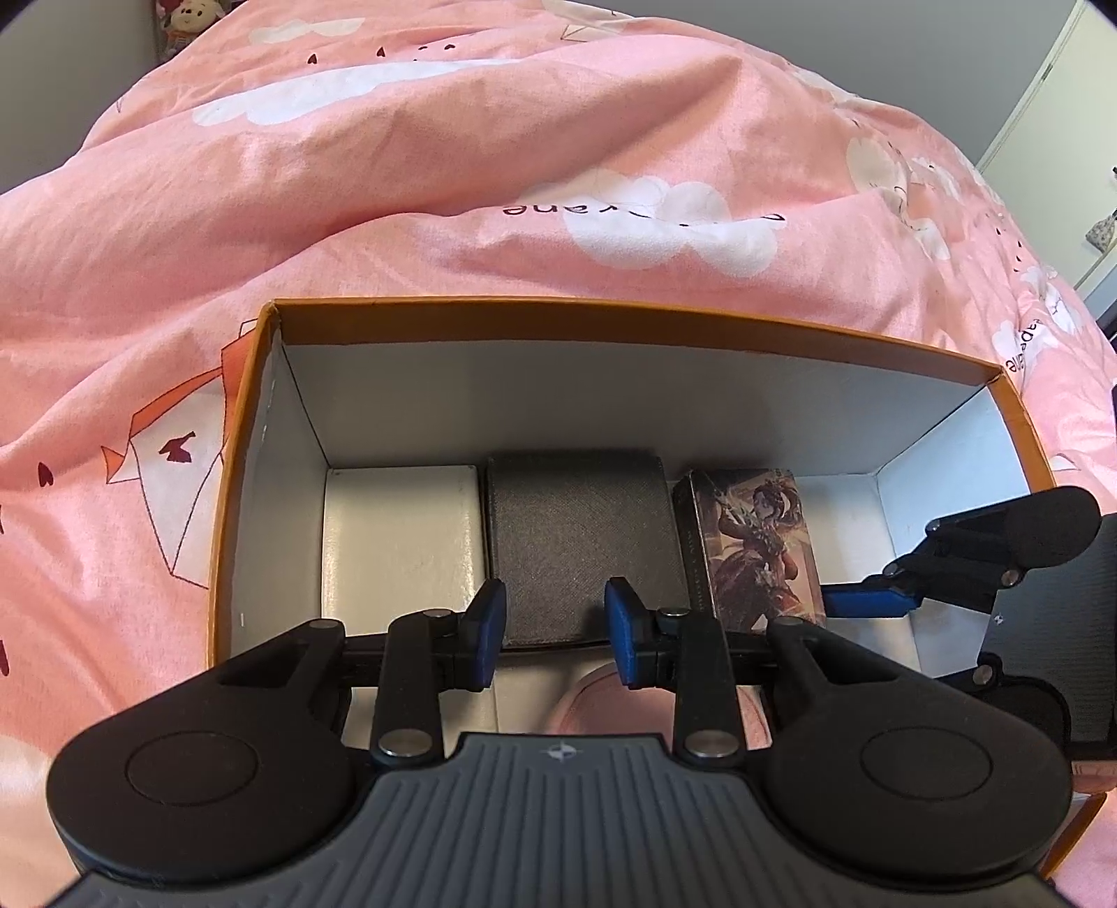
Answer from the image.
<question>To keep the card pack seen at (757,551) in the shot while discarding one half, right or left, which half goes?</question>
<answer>left</answer>
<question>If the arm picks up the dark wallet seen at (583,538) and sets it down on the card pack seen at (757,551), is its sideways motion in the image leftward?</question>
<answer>no</answer>
